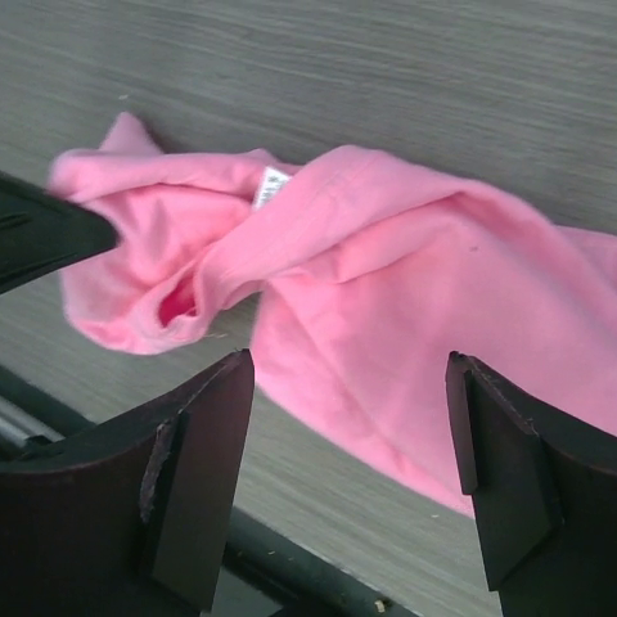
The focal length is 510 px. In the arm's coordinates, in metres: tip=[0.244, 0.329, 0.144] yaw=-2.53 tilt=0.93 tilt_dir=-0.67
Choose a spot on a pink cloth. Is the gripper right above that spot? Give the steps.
Pink cloth: at (390, 264)
Going straight down, the gripper lands at: (412, 350)
Offset right in the image ≈ -0.010 m
Offset up in the image ≈ 0.038 m
Image right, in the arm's axes = (cos(yaw), sin(yaw)) = (cos(-2.53), sin(-2.53)) = (-0.819, -0.574)
Image up, in the arm's axes = (-sin(yaw), cos(yaw)) = (0.574, -0.819)
Move = offset right × image right + offset up × image up = -0.010 × (-0.819, -0.574) + 0.038 × (0.574, -0.819) = (0.030, -0.025) m
Goal = tip + move = (0.244, 0.329) + (0.030, -0.025) = (0.274, 0.304) m
Length of the move = √(0.030² + (-0.025)²) = 0.039 m
Lined up (within 0.02 m)? 0.039 ≥ 0.02, so no
